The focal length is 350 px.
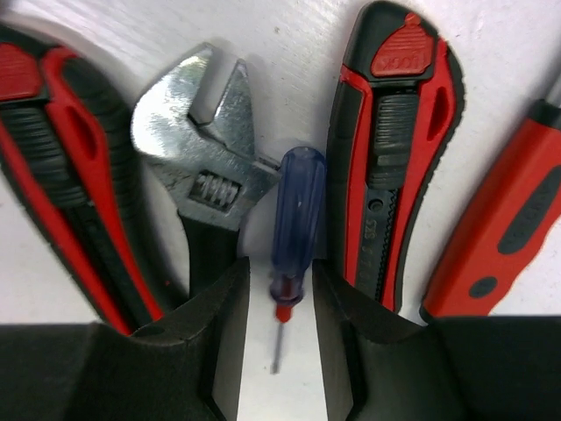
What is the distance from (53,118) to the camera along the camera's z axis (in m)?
0.094

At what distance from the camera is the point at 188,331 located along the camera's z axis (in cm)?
7.4

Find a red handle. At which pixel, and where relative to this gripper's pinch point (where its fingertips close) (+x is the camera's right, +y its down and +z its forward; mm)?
[508,228], offset (90, -17, -14)

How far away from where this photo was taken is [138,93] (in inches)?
4.14

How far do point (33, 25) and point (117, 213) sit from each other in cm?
5.7

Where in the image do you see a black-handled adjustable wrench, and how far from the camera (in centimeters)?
(206, 149), 10.9 centimeters

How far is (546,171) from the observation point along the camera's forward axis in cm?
12.2

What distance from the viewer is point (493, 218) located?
0.432ft

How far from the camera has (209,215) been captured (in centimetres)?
12.7

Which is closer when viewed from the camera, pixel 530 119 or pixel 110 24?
pixel 110 24

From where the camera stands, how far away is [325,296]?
0.111m

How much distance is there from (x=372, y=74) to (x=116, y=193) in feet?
0.280

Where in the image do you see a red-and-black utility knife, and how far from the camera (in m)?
(390, 149), 0.105 m

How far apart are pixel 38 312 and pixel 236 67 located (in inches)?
5.61

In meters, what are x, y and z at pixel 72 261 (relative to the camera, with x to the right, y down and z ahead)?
(-0.075, 0.017, 0.121)

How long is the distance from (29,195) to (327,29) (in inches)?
4.07

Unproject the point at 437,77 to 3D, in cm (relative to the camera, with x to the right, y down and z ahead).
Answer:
(4.3, -3.8, 9.7)

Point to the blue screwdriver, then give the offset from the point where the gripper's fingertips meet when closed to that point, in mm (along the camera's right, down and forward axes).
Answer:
(297, 206), offset (7, -26, -24)

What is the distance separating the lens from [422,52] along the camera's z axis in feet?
0.307

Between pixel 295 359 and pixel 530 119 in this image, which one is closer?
pixel 530 119

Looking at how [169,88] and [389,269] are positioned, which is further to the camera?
[389,269]
